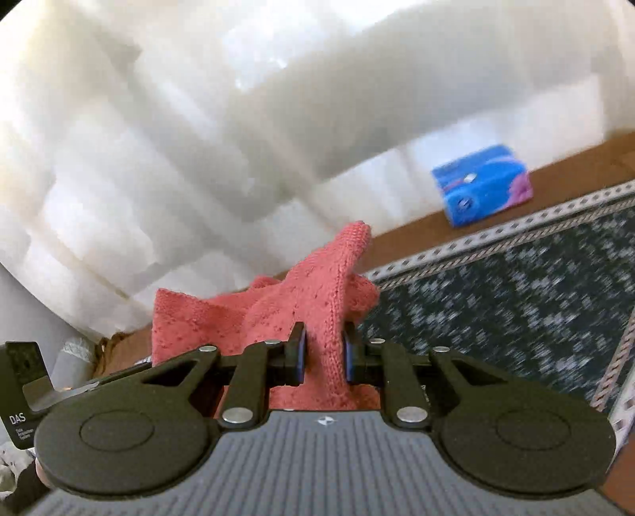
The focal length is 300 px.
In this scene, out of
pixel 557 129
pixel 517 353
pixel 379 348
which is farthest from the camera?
pixel 557 129

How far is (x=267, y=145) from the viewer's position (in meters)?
0.370

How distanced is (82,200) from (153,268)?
0.211 m

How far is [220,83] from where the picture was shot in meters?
0.312

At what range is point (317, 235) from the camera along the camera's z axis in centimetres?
45.7

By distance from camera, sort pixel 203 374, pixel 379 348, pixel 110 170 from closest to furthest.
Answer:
pixel 203 374 → pixel 379 348 → pixel 110 170

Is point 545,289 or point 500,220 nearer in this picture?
point 545,289

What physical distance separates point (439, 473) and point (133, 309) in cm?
79.0

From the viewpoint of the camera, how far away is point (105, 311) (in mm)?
660

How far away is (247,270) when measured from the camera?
512 millimetres

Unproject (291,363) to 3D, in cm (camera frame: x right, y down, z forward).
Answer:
(-1.2, 3.3, 9.2)

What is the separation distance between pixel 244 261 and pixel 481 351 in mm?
395

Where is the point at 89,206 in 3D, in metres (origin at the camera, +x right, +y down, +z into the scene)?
(-0.465, -0.110, 0.435)

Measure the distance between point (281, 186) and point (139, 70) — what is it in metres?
0.284

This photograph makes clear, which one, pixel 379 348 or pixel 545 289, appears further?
pixel 545 289

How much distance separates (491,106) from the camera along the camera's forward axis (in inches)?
11.89

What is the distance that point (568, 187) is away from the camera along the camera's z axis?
0.968ft

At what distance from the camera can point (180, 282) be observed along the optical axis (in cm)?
54.7

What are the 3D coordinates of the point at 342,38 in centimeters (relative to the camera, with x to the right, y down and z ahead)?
(1.8, -26.0, 27.1)

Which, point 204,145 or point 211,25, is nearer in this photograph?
point 211,25

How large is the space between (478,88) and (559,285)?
9.96 inches

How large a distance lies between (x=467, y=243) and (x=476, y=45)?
0.828 feet

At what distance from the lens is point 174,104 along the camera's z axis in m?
0.327
